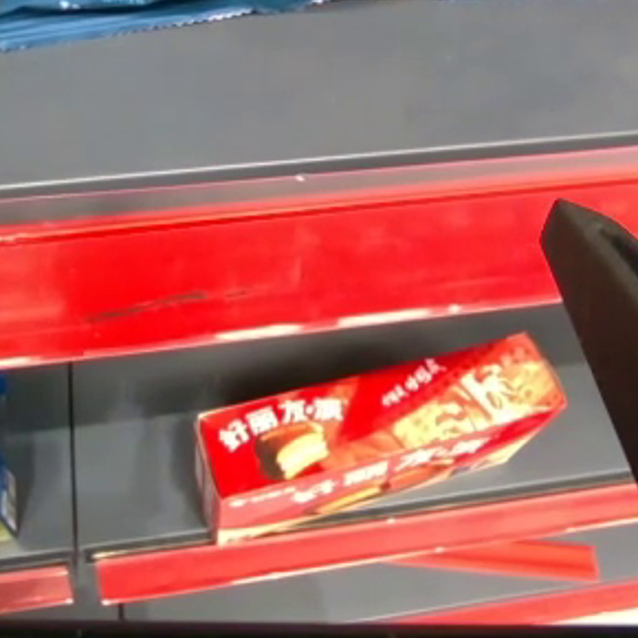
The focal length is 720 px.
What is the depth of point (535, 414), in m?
0.465
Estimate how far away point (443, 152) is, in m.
0.186
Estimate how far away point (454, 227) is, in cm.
18.8
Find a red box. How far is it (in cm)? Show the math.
Pixel: (335, 443)
Edge pixels: (200, 481), (559, 392)
Apparent size = √((559 − 200)² + (481 − 392)²) = 370 px
True size ≈ 24.2 cm
Depth = focal length × true size ÷ apparent size = 720 × 24.2 ÷ 370 = 47.1 cm
